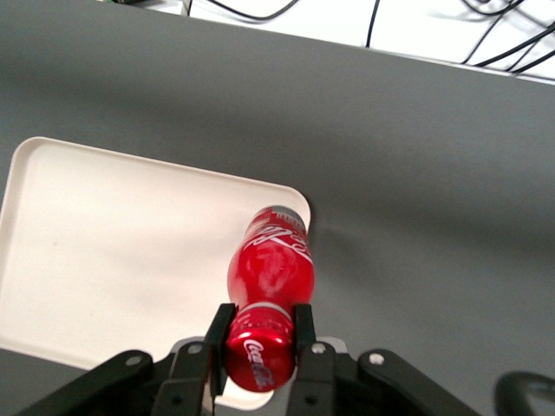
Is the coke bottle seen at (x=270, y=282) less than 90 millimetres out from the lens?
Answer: No
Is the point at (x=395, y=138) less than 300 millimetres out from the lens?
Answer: No
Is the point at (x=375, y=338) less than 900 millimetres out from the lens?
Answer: Yes
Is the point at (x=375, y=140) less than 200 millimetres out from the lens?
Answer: No
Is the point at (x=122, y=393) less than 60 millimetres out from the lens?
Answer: No
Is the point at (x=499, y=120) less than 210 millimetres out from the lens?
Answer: No
